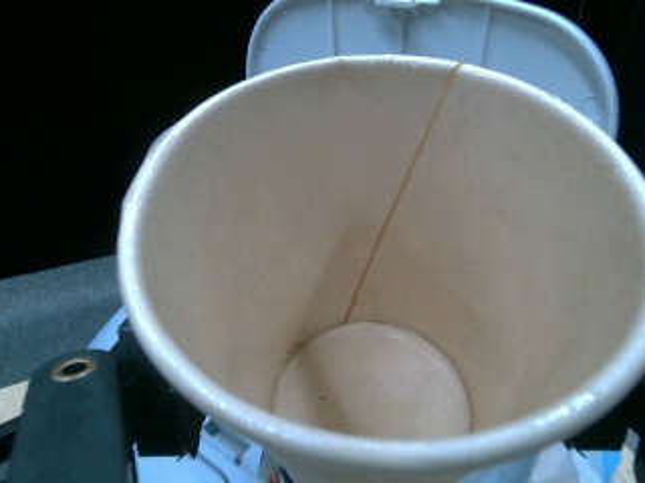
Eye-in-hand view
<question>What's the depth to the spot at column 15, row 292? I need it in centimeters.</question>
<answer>157.1 cm.</answer>
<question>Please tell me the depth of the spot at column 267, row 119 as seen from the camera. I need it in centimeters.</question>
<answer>9.9 cm.</answer>
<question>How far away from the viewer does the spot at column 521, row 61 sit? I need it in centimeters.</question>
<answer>15.5 cm.</answer>
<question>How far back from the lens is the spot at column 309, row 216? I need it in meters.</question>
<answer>0.133 m.</answer>
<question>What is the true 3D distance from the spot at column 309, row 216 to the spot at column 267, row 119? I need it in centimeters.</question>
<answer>4.0 cm.</answer>
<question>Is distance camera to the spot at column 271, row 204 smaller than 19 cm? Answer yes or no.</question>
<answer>Yes.</answer>
